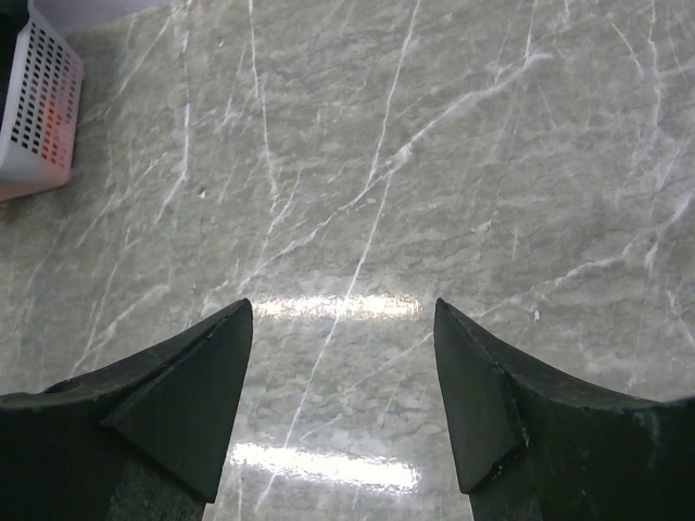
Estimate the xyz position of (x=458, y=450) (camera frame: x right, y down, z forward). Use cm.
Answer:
(2.8, 5.2, 11.4)

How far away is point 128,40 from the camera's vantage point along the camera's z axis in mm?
586

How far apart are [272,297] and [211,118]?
235 millimetres

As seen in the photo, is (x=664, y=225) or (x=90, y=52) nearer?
(x=664, y=225)

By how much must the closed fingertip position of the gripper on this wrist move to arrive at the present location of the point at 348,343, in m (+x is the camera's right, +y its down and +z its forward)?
(-0.002, 0.058, 0.232)

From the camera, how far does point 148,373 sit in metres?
0.084

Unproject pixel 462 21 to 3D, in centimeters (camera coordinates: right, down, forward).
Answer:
(10.2, -22.9, 40.8)

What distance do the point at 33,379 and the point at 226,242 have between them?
31.0 centimetres

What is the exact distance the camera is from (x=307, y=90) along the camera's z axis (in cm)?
45.6

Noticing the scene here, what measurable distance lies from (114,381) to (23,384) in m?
0.585

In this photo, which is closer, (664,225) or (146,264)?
(664,225)

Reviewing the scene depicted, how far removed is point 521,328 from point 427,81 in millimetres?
244

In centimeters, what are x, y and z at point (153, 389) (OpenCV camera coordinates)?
(-3.8, 2.4, 7.9)

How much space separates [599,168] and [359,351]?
9.75 inches

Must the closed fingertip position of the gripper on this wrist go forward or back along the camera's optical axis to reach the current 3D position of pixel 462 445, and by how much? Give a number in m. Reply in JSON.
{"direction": "back", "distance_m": 0.039}

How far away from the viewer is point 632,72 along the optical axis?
344mm

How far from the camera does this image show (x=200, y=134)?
49.9 centimetres

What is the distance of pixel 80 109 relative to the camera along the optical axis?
1.937 ft

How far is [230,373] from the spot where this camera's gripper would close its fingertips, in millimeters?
43

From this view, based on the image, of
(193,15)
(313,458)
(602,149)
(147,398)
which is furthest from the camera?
(193,15)

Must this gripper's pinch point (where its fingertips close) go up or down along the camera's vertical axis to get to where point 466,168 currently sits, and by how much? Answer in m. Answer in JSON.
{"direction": "up", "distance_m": 0.097}

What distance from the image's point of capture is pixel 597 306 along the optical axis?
31.8 centimetres

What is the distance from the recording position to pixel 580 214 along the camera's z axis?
13.20 inches

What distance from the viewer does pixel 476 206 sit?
36.6 cm

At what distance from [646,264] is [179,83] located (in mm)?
536

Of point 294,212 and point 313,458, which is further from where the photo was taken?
point 294,212

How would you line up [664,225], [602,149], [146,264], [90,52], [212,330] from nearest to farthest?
1. [212,330]
2. [664,225]
3. [602,149]
4. [146,264]
5. [90,52]
